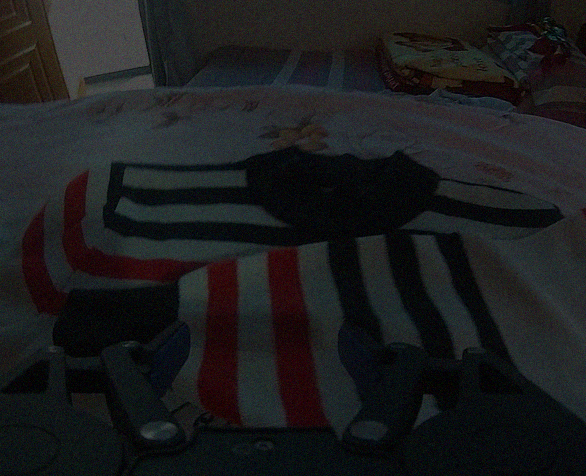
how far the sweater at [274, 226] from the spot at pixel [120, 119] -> Roughly 302 mm in a straight line.
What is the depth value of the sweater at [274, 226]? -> 243 mm from the camera.
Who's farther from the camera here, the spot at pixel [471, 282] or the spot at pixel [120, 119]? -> The spot at pixel [120, 119] is deeper.
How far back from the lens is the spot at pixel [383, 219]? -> The camera is 244 mm from the spot at pixel [383, 219].
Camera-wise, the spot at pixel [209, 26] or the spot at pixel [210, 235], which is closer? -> The spot at pixel [210, 235] is closer to the camera.
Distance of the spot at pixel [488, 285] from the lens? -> It's 194 mm away.
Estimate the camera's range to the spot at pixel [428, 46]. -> About 1219 mm from the camera.
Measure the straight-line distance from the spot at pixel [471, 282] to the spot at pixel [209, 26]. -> It's about 1820 mm.
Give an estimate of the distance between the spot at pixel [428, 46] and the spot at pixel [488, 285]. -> 1374 mm or so.
